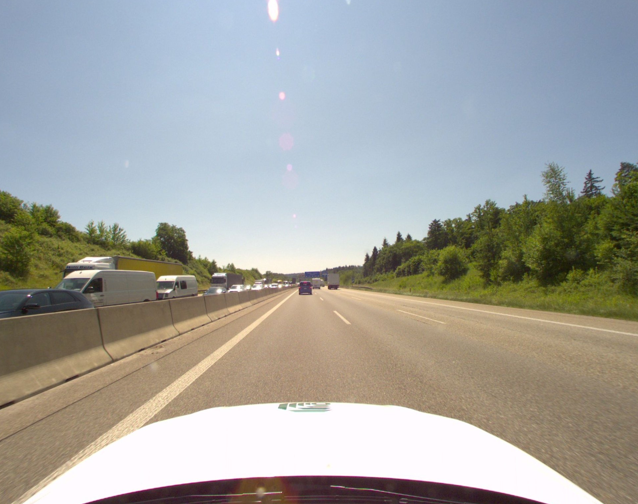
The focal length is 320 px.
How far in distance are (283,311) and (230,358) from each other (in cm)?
1162

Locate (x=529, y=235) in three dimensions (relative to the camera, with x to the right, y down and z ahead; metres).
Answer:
(17.30, -1.20, 27.96)

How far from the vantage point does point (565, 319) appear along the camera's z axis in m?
12.5

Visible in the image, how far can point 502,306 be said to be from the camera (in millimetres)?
19318

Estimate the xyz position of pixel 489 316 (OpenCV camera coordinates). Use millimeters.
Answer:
(7246, 2766, 14023)

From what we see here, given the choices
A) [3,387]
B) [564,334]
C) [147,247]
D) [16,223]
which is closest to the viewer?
[3,387]

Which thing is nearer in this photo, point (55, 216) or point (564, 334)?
point (564, 334)

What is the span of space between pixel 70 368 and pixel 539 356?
8.66 metres

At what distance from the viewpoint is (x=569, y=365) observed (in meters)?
5.77

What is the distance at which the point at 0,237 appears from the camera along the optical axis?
33.5 metres

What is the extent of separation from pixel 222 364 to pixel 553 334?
352 inches

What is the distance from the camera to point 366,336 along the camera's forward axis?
9047 mm

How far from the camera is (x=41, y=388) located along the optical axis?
14.3 feet

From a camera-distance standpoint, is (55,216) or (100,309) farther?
(55,216)

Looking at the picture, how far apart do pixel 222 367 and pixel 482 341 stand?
21.0ft

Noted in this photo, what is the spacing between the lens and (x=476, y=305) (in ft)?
67.8

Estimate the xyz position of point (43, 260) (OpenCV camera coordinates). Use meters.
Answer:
(-32.88, 1.03, 36.16)

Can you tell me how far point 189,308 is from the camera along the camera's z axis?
11.2 meters

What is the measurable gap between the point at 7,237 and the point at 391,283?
56539 mm

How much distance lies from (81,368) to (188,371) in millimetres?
1929

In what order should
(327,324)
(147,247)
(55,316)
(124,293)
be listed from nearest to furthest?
(55,316), (327,324), (124,293), (147,247)

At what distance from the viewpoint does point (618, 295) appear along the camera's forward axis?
17079mm

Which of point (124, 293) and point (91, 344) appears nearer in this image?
point (91, 344)
